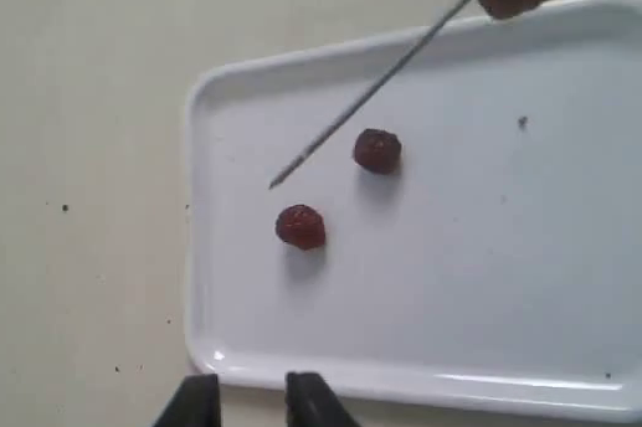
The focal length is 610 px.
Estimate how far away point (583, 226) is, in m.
0.29
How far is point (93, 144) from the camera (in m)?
0.43
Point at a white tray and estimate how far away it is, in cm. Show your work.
Position in the image: (474, 283)
Endpoints: (414, 30), (414, 401)
Size in the image = 401 − 30 = 371 px
Real size ≈ 19.7 cm
Depth = focal length × real size / size in the image = 610 × 19.7 / 371 = 32.4 cm
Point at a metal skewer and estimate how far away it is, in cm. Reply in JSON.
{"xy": [373, 88], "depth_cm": 34.1}
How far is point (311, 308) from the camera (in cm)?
35.5
